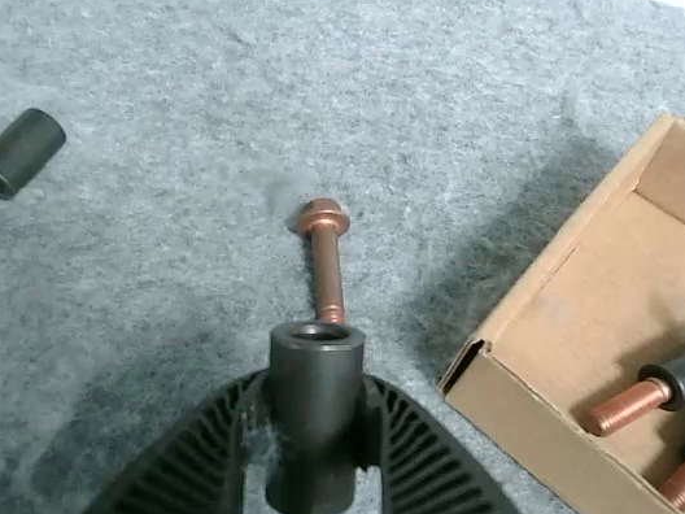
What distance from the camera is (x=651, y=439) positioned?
195mm

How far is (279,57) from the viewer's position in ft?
0.943

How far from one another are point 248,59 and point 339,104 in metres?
0.050

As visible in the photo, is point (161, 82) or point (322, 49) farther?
point (322, 49)

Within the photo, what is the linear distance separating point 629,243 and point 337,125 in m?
0.135

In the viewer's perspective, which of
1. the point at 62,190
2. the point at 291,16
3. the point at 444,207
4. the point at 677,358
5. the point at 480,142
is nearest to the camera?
the point at 677,358

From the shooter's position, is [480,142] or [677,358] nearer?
[677,358]

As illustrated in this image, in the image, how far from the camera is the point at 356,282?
0.215m

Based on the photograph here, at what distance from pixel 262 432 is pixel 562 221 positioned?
7.25 inches

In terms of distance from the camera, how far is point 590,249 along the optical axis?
0.241 meters

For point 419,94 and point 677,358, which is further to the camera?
point 419,94

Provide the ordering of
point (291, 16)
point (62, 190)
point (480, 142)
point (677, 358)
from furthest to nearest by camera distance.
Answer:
point (291, 16) → point (480, 142) → point (62, 190) → point (677, 358)

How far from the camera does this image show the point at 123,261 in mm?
206

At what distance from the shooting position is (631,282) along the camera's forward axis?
0.768 ft

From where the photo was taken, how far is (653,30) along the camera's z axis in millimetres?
360

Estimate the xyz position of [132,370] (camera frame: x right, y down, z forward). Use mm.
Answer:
(-65, 35, 182)

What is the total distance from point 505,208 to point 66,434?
0.605 ft

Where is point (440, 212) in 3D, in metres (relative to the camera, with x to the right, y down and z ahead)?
(0.041, -0.019, 0.243)

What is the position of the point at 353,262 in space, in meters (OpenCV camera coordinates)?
(0.004, 0.002, 0.221)

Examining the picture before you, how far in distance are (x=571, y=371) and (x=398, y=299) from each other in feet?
0.216

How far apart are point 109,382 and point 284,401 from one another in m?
0.089

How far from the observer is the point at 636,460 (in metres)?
0.189

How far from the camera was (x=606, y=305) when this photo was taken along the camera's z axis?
22.5 cm
